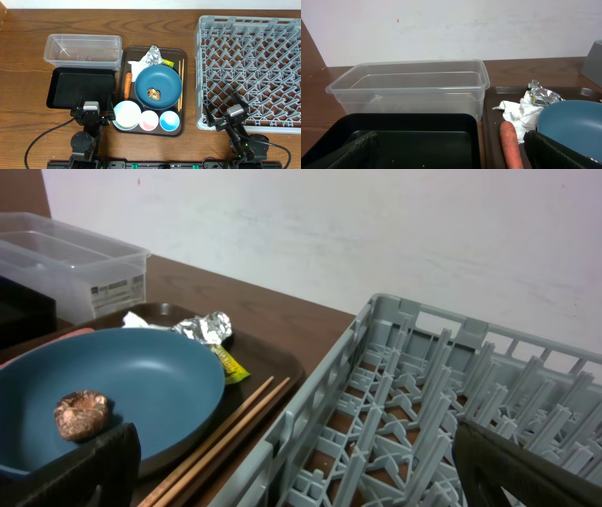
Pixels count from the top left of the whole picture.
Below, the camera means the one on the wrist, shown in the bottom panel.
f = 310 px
how much further does the gripper need to advance to be level with the chopsticks @ (230,436) about 6.4 inches
Please say whether the chopsticks @ (230,436) lies to the right of the robot's hand. nope
